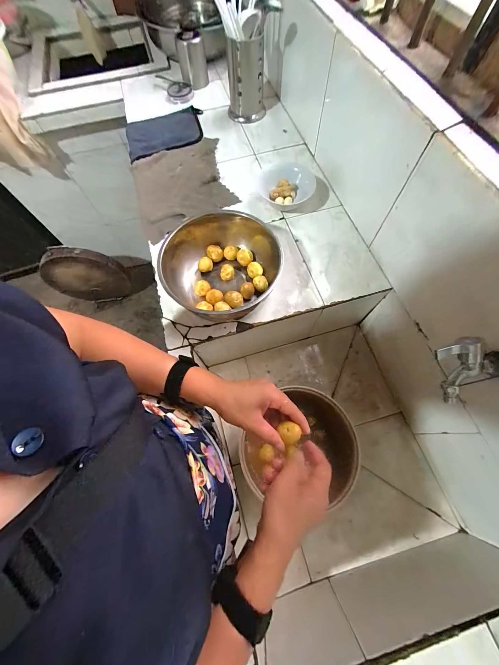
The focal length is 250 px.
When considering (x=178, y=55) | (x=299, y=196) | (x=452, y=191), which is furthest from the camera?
(x=178, y=55)

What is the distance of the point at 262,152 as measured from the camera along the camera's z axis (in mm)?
700

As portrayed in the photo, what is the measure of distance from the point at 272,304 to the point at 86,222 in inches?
41.90

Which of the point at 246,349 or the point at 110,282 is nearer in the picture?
the point at 246,349

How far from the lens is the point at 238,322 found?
1.648 feet

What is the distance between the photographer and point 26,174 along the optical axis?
87.9cm

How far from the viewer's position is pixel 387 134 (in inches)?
24.52

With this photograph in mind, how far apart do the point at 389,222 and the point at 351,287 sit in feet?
0.44

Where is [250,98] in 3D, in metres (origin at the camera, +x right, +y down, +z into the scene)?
(0.003, -0.682, 0.724)

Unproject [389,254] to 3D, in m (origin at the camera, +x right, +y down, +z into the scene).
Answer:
(0.286, -0.158, 0.507)

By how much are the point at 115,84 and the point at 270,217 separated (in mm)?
728

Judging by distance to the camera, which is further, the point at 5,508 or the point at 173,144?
the point at 173,144

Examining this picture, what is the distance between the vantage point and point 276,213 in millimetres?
601

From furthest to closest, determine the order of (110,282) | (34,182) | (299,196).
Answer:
(110,282) > (34,182) > (299,196)

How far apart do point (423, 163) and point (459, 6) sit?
0.26m

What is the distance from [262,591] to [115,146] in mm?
1264

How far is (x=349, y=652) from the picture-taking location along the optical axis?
1.105ft

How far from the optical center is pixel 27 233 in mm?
1090

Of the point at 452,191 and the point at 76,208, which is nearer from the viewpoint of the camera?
the point at 452,191

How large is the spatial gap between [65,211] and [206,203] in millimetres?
803

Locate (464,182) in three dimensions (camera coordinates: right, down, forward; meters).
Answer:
(0.314, -0.219, 0.364)

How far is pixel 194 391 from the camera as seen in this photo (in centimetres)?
32.5

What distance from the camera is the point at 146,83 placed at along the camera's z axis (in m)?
0.80
